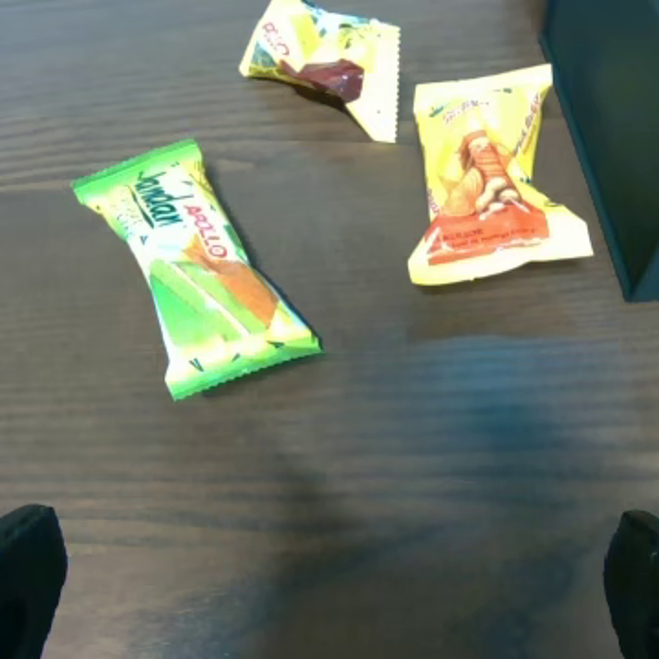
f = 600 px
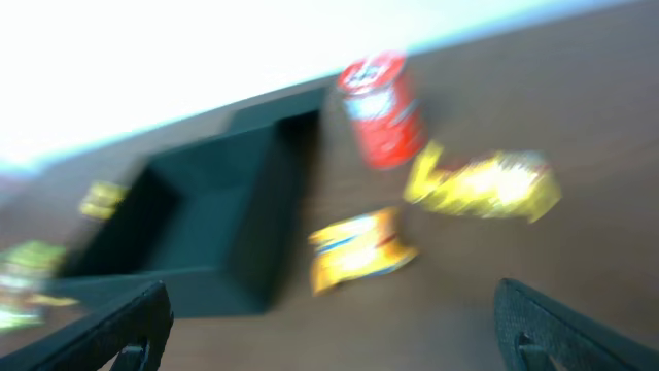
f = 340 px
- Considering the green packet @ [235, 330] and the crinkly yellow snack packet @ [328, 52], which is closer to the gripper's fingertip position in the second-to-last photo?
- The green packet
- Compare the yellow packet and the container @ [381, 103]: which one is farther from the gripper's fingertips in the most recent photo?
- The container
